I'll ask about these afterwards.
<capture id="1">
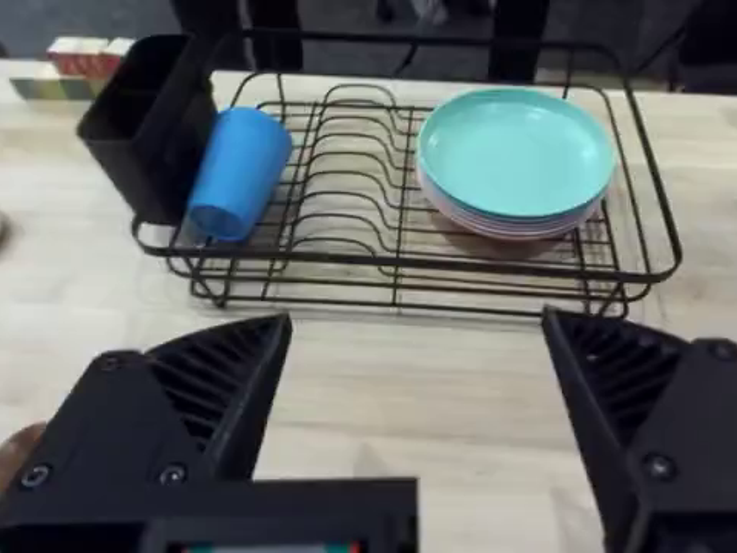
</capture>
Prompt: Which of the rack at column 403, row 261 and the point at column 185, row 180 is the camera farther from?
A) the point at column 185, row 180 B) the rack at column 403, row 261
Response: A) the point at column 185, row 180

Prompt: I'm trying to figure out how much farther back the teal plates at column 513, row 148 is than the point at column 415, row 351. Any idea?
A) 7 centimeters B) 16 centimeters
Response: A) 7 centimeters

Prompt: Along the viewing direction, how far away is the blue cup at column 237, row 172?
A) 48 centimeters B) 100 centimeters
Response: A) 48 centimeters

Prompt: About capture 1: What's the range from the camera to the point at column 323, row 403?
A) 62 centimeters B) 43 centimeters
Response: B) 43 centimeters

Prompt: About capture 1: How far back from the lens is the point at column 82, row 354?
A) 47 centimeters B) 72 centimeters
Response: A) 47 centimeters

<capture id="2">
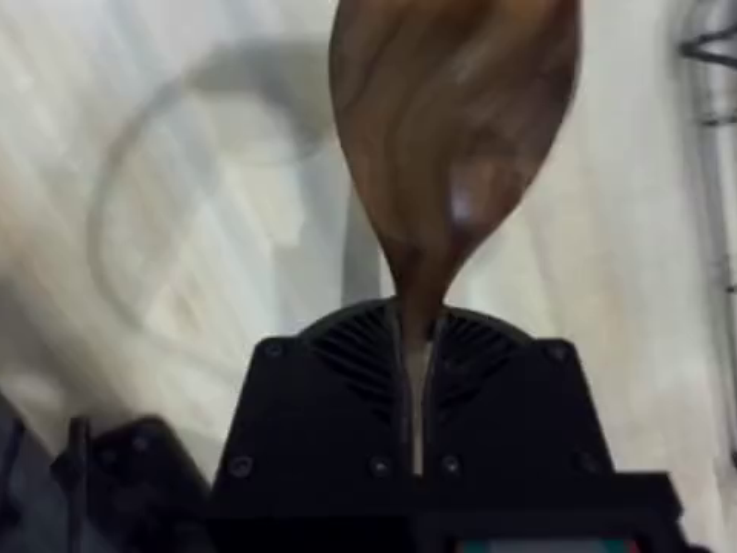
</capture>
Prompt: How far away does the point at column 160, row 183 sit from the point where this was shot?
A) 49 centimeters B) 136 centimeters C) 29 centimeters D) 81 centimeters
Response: C) 29 centimeters

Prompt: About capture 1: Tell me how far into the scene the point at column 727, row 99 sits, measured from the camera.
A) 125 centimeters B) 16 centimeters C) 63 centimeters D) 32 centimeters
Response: C) 63 centimeters

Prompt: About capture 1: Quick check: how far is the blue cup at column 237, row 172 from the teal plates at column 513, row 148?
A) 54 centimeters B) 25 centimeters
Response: B) 25 centimeters

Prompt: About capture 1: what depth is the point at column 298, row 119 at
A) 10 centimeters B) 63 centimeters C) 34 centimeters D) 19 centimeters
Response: B) 63 centimeters

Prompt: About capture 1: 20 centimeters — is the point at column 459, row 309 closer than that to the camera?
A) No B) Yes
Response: A) No

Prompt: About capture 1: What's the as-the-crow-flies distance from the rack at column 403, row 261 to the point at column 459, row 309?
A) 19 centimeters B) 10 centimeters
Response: B) 10 centimeters

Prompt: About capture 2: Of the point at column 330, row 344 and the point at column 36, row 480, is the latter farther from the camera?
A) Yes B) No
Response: A) Yes

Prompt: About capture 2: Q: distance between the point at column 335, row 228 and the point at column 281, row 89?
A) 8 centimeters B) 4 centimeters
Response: A) 8 centimeters

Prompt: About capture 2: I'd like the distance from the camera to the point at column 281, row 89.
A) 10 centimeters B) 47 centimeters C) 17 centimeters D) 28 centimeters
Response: D) 28 centimeters

